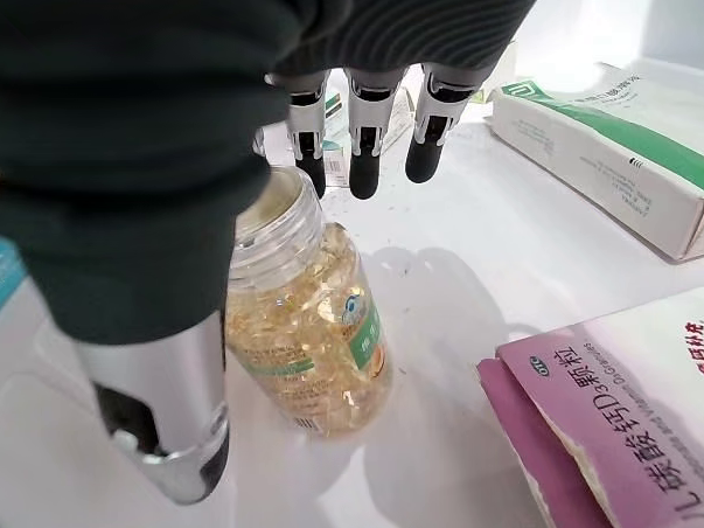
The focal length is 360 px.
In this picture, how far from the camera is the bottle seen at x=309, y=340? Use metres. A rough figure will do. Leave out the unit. 0.11
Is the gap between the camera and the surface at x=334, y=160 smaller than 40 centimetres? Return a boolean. true
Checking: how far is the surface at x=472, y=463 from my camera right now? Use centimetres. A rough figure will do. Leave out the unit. 13
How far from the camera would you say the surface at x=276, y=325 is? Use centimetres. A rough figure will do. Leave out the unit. 11
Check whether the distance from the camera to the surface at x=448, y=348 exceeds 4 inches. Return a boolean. true
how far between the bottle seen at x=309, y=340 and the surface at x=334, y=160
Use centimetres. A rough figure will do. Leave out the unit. 20
